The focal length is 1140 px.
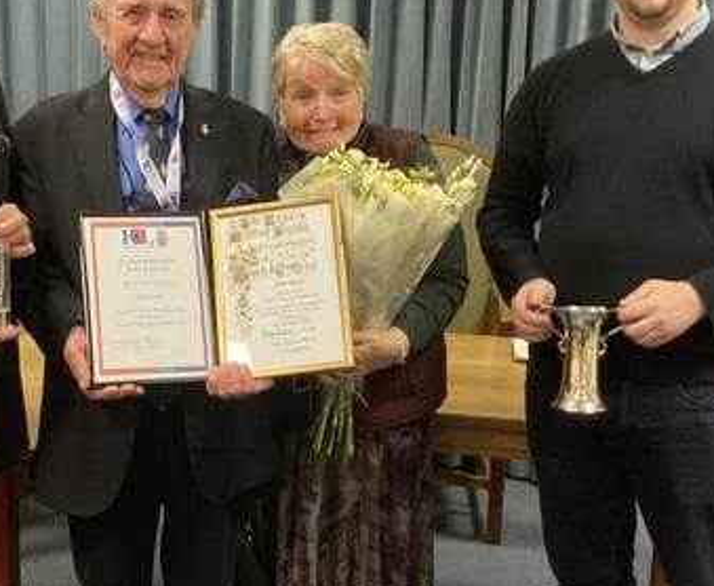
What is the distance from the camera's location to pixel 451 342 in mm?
3109

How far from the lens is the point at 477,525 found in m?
3.70

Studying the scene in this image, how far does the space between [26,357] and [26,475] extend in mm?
536

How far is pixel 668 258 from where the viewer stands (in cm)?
192

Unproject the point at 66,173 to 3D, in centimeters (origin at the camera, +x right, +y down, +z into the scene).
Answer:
(-49, -20, 188)

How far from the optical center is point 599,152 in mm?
1955

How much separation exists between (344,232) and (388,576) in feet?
2.36

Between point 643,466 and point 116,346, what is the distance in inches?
36.5

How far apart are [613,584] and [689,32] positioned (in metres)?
1.03

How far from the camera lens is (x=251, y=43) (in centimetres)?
390

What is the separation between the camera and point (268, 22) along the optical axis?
3.83 metres

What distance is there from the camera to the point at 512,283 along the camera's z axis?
83.7 inches

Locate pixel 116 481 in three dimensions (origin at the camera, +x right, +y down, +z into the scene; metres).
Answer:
(-0.41, 0.32, 1.89)

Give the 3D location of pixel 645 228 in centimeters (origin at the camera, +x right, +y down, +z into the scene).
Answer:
(47, -10, 193)

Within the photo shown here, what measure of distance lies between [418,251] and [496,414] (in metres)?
0.61

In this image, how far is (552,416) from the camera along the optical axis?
2.14 meters

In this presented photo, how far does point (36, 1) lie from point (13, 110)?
401mm

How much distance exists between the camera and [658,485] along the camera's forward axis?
2010 mm
